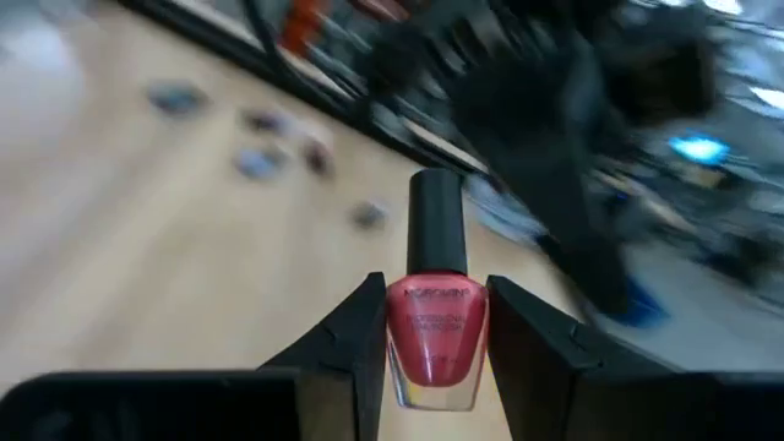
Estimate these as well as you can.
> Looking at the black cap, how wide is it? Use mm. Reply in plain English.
The true width of the black cap is 15 millimetres.
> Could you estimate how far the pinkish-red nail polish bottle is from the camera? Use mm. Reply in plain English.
The z-distance from the camera to the pinkish-red nail polish bottle is 89 millimetres.
